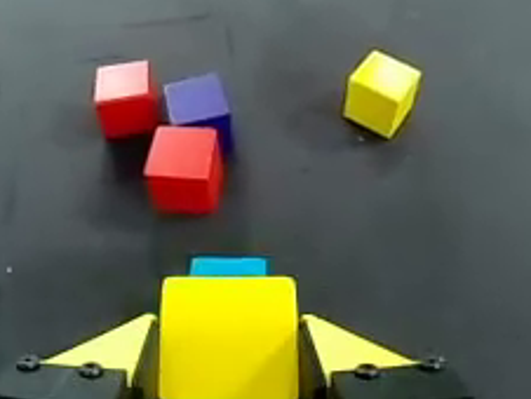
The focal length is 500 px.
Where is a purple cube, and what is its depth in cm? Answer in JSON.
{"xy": [196, 102], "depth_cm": 25.0}
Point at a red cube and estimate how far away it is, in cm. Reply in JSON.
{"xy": [186, 165], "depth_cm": 22.5}
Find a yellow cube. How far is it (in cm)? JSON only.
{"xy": [229, 329], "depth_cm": 9.9}
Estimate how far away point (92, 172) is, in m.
0.264
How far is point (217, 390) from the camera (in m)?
0.092
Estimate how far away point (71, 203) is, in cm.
25.1
